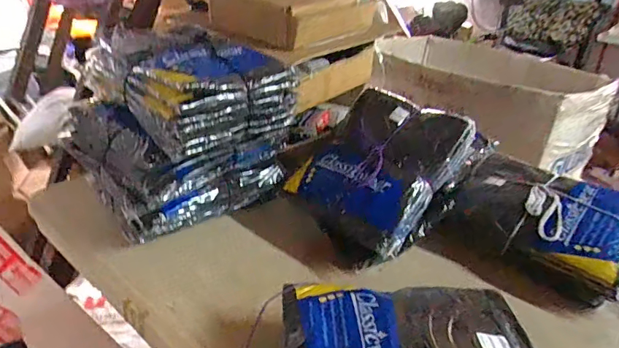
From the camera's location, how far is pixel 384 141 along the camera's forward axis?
746 mm

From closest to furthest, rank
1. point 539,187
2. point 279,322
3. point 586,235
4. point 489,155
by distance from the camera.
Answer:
point 279,322 → point 586,235 → point 539,187 → point 489,155

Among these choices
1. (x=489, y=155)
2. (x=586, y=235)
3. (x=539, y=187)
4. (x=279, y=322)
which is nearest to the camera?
(x=279, y=322)

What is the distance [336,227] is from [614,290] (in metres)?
0.396

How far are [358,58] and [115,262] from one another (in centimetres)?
63.9

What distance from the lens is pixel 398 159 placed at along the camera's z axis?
710 mm

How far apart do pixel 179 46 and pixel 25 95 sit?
0.885 meters

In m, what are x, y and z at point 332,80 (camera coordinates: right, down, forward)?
(0.048, -0.195, 0.922)

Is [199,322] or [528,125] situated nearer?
[199,322]

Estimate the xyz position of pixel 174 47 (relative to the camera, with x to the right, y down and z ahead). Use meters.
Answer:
(-0.203, -0.190, 0.661)

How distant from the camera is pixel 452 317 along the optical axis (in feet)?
1.608

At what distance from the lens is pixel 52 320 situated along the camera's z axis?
71.6 centimetres

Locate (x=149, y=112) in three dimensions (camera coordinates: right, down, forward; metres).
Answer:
(-0.220, -0.084, 0.602)

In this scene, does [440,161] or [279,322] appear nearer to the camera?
[279,322]

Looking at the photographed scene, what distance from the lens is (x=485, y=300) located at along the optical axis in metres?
0.541

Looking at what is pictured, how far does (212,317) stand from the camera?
57.6 cm

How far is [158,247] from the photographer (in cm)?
67.3

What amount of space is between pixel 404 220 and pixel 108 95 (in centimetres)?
48.3

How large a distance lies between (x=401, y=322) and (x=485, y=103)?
885 millimetres

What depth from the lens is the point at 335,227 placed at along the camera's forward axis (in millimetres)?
717

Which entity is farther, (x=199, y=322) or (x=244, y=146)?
(x=244, y=146)

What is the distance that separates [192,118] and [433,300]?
1.219 feet

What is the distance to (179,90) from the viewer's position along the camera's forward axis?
54.1cm
